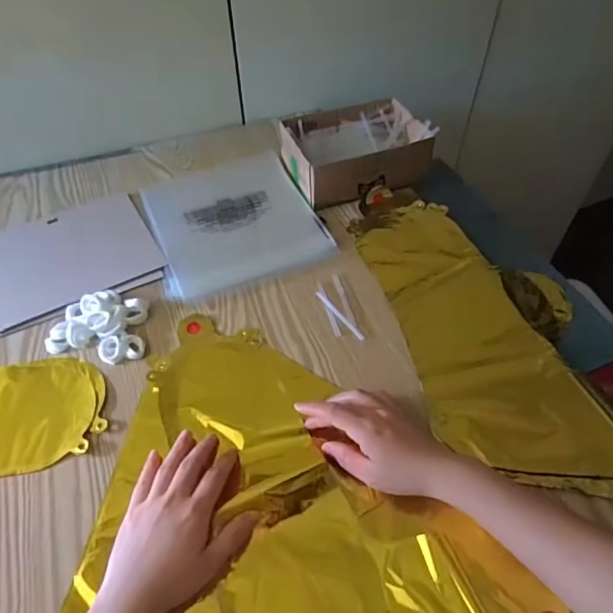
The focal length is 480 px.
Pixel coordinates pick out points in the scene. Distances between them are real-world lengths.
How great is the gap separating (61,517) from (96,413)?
0.315 feet

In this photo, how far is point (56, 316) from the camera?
558 mm

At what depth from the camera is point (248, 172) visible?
0.724 meters

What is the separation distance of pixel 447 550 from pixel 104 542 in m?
0.282

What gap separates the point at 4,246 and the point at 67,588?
434mm

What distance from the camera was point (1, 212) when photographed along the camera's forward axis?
0.671 metres

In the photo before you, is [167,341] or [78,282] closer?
[167,341]

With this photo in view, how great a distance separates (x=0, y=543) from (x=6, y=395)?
0.147 m

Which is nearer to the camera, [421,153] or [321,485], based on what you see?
[321,485]

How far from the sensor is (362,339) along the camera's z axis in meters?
0.526

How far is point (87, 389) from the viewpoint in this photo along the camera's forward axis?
48.9 cm

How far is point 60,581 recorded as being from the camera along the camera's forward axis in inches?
15.17

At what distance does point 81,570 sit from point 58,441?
0.120 metres

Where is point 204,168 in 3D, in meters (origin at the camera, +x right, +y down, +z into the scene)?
(-0.156, -0.211, 0.739)

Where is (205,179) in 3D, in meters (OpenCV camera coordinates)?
(-0.150, -0.190, 0.720)

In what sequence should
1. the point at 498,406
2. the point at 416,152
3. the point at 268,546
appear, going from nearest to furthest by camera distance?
the point at 268,546 < the point at 498,406 < the point at 416,152

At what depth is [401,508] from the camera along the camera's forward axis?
42.1cm

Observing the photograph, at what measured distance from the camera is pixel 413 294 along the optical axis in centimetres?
56.7

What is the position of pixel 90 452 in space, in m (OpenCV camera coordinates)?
(-0.201, 0.136, 0.450)

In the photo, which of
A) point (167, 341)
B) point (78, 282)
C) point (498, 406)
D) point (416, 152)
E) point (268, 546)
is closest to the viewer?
point (268, 546)

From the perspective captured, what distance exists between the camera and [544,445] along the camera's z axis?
44.6 centimetres

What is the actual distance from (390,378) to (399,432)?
3.69 inches

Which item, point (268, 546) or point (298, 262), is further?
point (298, 262)
